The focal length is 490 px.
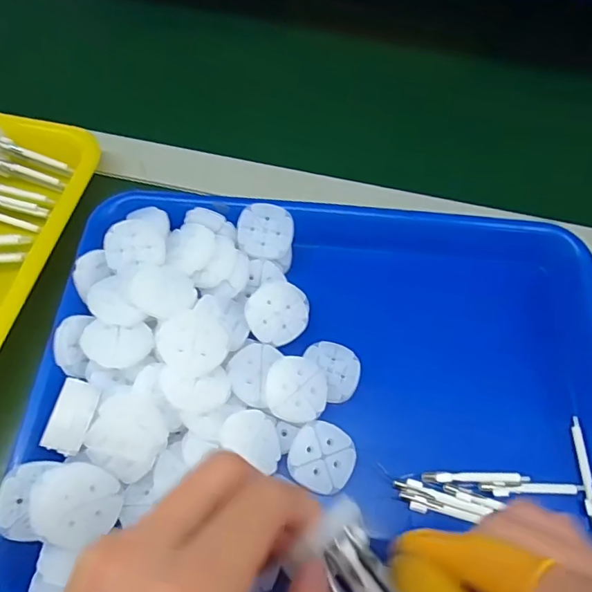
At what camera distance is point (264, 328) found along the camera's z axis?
0.289 m

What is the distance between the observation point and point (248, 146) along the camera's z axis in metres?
0.853

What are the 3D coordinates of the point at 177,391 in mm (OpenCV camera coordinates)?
(-61, 49, 254)

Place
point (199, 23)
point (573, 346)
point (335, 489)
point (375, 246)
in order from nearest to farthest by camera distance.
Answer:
point (335, 489) → point (573, 346) → point (375, 246) → point (199, 23)

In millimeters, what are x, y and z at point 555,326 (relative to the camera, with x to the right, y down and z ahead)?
(162, 19, 309)

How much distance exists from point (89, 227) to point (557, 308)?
300 mm

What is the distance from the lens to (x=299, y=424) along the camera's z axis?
0.881ft

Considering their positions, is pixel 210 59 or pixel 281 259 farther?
pixel 210 59

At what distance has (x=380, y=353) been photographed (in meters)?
0.336

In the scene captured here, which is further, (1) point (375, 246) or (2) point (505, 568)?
(1) point (375, 246)

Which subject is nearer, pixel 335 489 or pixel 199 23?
pixel 335 489

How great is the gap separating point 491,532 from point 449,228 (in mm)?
206

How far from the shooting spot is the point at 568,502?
0.271m

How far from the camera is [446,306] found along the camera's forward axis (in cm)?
33.8

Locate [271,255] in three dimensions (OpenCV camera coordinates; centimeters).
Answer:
(-1.6, -2.6, 31.7)

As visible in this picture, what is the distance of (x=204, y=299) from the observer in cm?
29.0

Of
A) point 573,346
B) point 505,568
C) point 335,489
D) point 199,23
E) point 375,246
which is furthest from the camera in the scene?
point 199,23

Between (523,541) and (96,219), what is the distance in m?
0.286

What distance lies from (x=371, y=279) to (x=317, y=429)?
0.119 meters

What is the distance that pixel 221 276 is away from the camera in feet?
0.990

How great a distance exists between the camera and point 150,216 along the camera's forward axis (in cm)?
31.4

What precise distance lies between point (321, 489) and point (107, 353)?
0.134 m

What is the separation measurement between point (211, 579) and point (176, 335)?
14.0 cm
